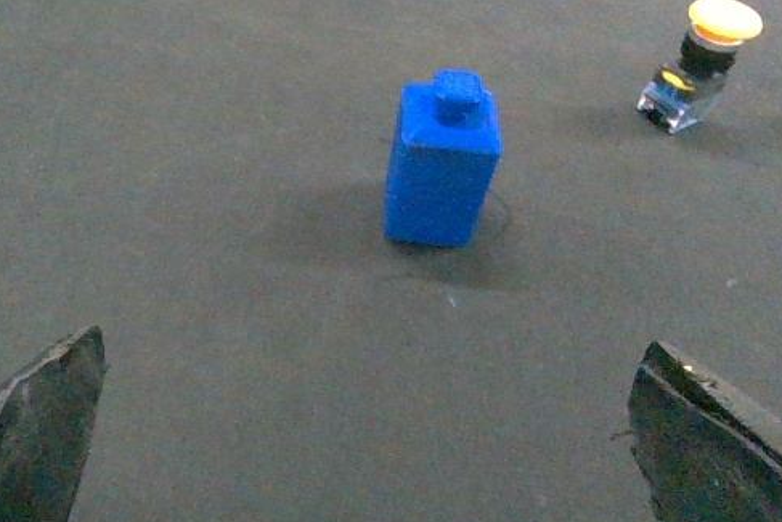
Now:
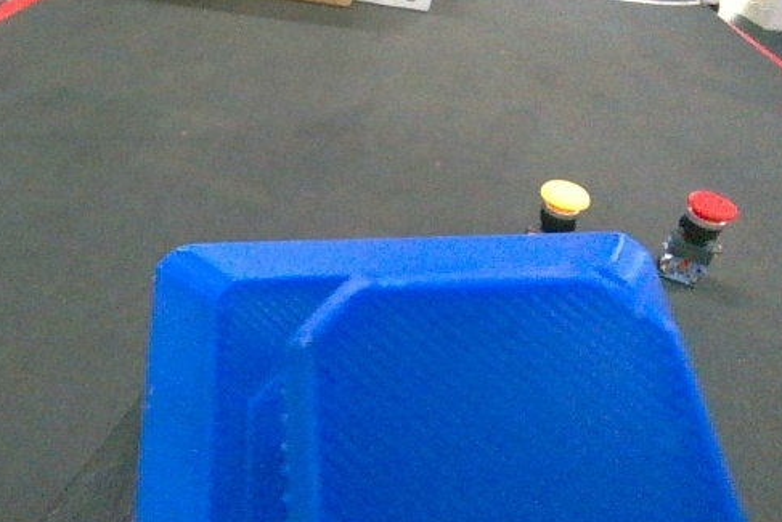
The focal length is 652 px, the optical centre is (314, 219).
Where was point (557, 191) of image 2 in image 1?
[714, 13]
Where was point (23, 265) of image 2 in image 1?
out of view
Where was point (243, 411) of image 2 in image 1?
moved
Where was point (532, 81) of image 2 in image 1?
out of view
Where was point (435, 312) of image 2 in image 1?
moved
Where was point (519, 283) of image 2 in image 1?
moved
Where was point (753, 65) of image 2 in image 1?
out of view
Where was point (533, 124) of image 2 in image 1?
out of view
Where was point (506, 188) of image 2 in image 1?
[613, 18]
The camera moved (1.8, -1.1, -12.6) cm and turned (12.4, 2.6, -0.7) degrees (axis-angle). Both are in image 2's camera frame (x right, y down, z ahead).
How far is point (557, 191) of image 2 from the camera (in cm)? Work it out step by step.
In image 1: (714, 13)
Lens distortion: small
With the camera's turn undone = (714, 13) rotated by (-12.4, -2.6, 0.7) degrees = (660, 168)
Shift in x = 660 - 557 = 103 px
Pixels from centre = 660 - 314 = 346 px
Depth = (focal length * move right - pixels from centre * move ahead) / shift = (652 * 1.8 - 346 * (-12.6)) / 103 = (1173.6 - (-4359.6)) / 103 = 5533.2 / 103 = 53.7 cm
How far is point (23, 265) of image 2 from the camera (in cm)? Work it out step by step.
In image 1: out of view, so can't triangulate
Estimated depth ≈ 52.1 cm
